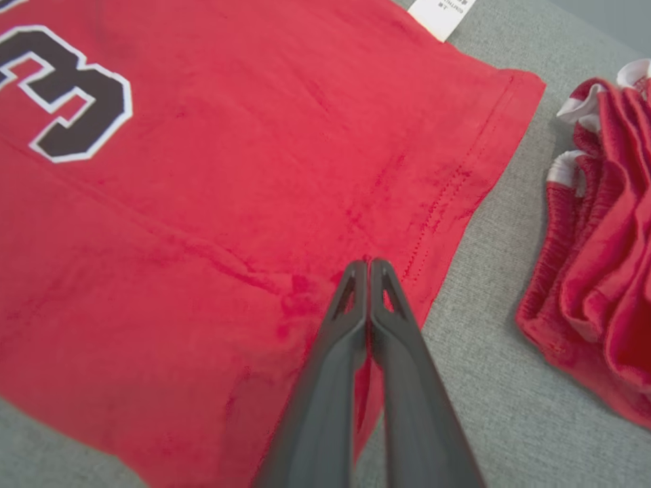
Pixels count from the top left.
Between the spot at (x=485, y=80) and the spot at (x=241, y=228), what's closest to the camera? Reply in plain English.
The spot at (x=241, y=228) is the nearer one.
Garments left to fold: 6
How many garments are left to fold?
6 garments
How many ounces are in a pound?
There are 16 ounces in a pound.
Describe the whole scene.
A red garment with a black, white-edged number 3 lies spread out on a grey surface, with a white tag near its top edge. A bunched-up pile of red cloth with white trim sits to the right. Dark gripper fingers reach in from the bottom of the view.
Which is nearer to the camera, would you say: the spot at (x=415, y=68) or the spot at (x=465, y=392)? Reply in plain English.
Should be the spot at (x=465, y=392).
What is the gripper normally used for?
It is used to grasp and move objects.
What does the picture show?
A gripper is over a red garment laid out on a grey surface, with more red cloth bunched up at the right.
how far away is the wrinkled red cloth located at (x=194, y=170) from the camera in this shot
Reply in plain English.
It's roughly 13.9 centimetres from the lens.
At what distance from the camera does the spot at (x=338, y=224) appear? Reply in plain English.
Estimated at 13.9 centimetres.
